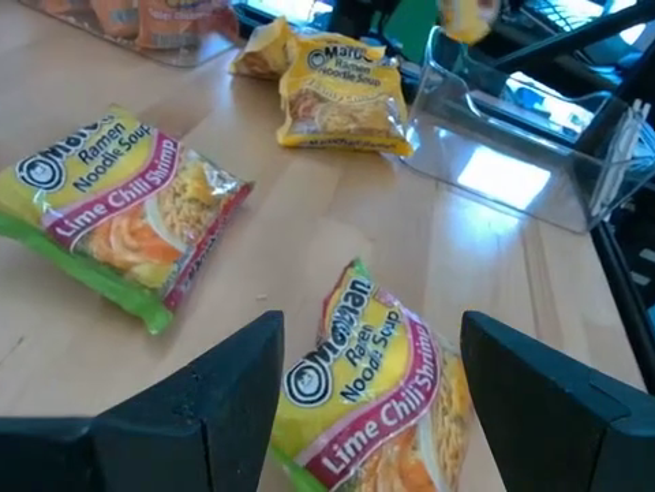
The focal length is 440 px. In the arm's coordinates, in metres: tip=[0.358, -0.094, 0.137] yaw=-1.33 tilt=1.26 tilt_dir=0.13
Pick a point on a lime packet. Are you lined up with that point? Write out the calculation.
Lime packet: pixel (360, 375)
Spot straight below the gripper: below the image
Error right in the image: about 0.036 m
Error up in the image: about 0.053 m
Image right, in the arm's axes = (cos(yaw), sin(yaw)) = (cos(-1.33), sin(-1.33)) = (0.238, -0.971)
Image up, in the arm's axes = (-sin(yaw), cos(yaw)) = (0.971, 0.238)
Move = error right * image right + error up * image up = 0.036 * (0.238, -0.971) + 0.053 * (0.971, 0.238) = (0.060, -0.022) m
Target = tip + move = (0.358, -0.094) + (0.060, -0.022) = (0.418, -0.116) m
Distance to move = sqrt(0.060^2 + (-0.022)^2) = 0.064 m
Lined up (within 0.02 m)? 0.064 >= 0.02, so no
